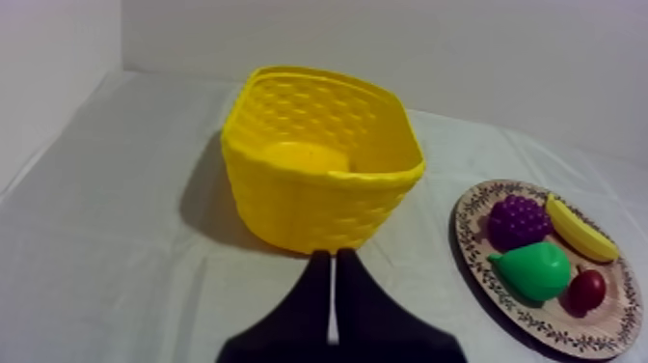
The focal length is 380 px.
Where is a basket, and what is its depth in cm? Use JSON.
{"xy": [311, 190], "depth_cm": 30.2}
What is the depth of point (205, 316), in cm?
29.6
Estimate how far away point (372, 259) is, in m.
0.39
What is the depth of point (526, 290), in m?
0.35
